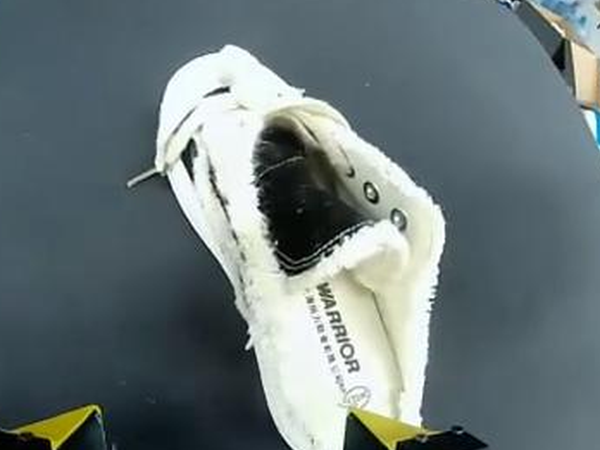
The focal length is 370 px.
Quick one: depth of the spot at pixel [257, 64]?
17.7 centimetres
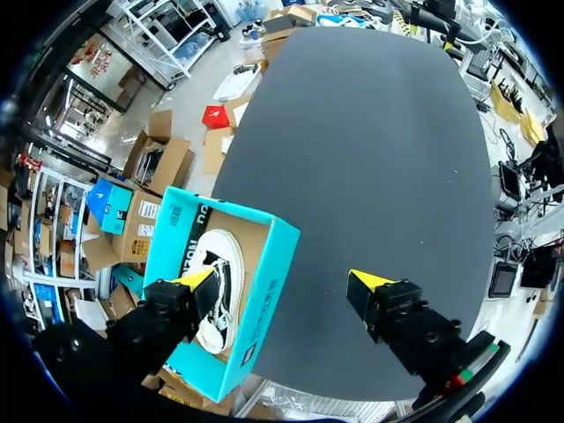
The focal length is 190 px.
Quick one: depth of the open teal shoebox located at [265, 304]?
25.5 centimetres
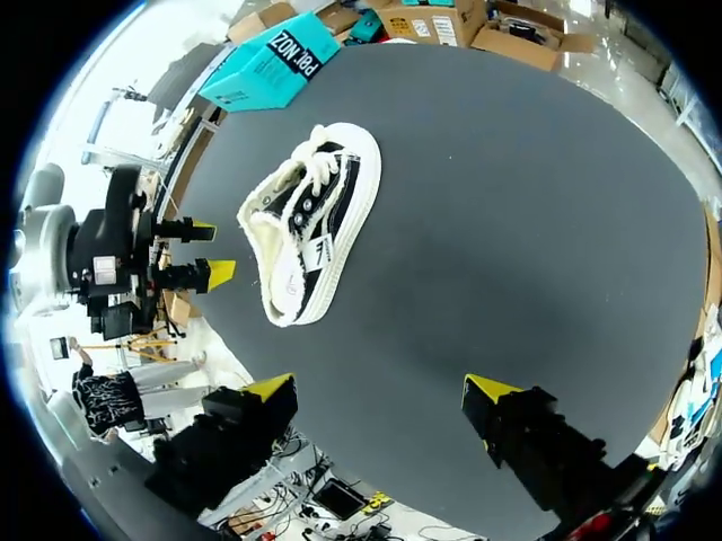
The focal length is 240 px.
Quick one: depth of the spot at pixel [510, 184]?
21.3 centimetres
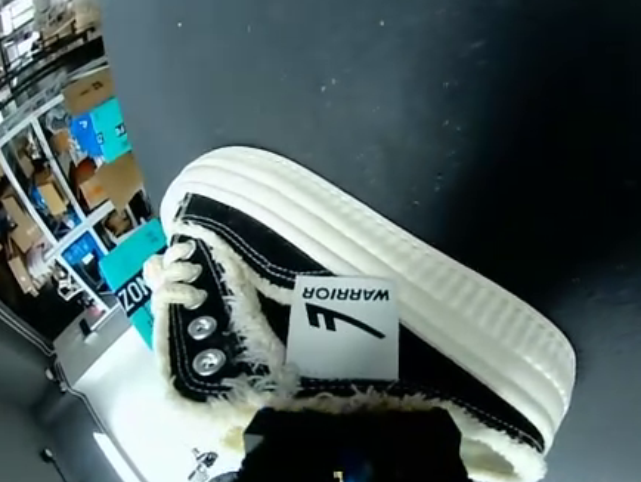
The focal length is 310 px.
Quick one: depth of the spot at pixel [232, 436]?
8.5 centimetres
